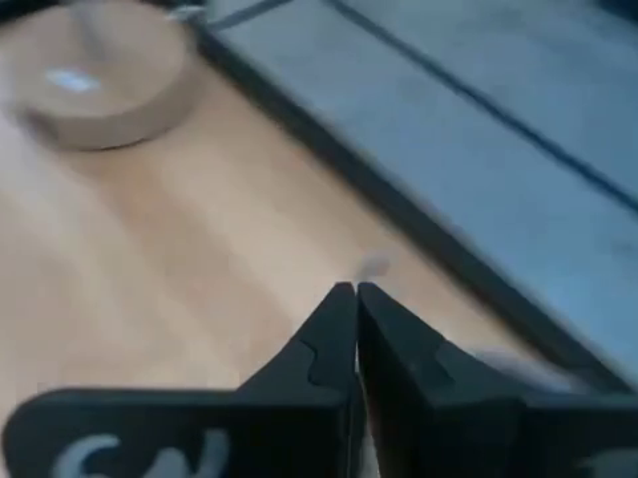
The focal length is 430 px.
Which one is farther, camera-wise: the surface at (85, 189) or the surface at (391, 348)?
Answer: surface at (85, 189)
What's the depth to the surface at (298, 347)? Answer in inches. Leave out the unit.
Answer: 2.8
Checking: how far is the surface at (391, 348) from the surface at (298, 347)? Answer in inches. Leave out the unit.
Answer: 0.6
